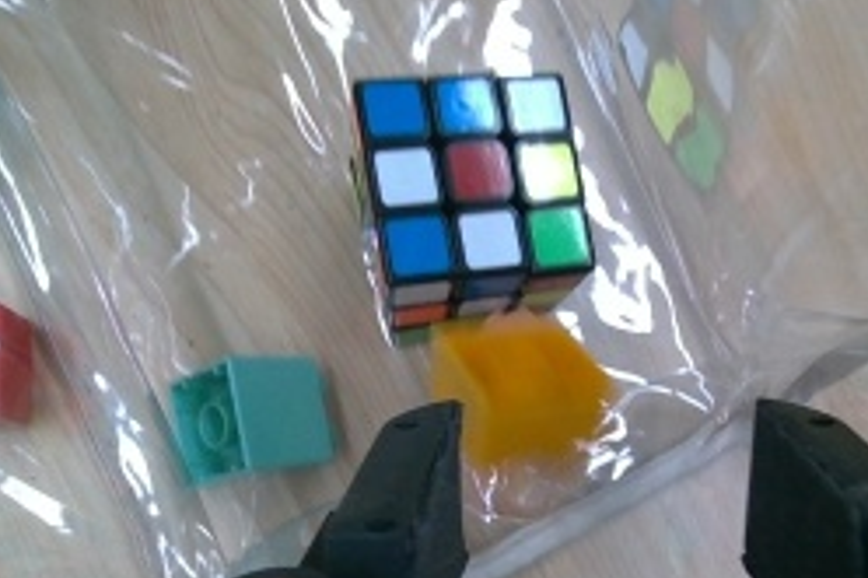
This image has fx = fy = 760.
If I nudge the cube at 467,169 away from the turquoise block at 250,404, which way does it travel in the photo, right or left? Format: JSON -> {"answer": "right"}
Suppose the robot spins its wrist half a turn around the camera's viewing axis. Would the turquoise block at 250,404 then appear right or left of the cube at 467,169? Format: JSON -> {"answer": "right"}
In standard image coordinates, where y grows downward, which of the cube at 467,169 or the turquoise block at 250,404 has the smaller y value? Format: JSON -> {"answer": "the cube"}
